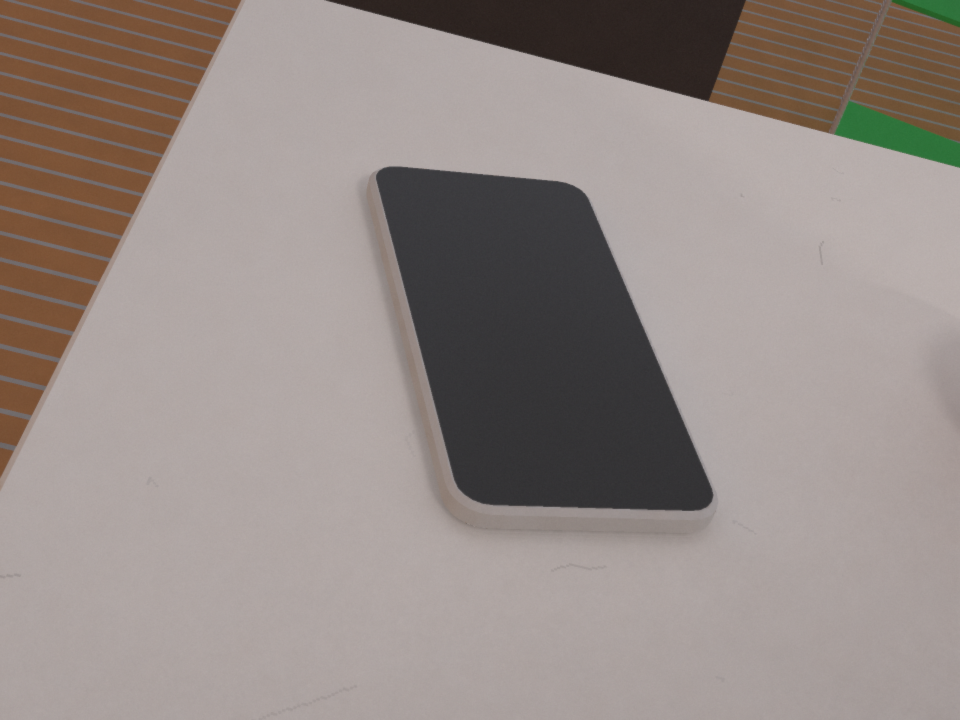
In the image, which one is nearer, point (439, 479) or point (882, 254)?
point (439, 479)

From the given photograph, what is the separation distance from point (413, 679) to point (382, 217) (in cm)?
17.9

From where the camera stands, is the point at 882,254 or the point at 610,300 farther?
the point at 882,254

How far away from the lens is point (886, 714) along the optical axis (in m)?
0.402

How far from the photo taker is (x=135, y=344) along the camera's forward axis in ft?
1.455

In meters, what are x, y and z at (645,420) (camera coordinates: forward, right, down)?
(0.457, 0.047, 0.017)

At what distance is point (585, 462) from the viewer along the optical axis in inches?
17.20

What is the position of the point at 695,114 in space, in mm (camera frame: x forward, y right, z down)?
(628, 84, -96)

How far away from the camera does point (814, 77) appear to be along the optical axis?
262.4 centimetres

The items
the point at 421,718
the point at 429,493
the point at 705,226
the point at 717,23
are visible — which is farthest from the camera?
the point at 717,23

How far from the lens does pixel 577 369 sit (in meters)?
0.468

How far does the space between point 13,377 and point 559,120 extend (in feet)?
3.778

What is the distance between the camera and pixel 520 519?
418 mm

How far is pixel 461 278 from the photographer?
49.0 cm

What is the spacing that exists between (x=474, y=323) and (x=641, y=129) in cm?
16.7

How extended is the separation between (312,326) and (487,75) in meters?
0.182

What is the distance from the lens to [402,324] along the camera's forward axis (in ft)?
1.546
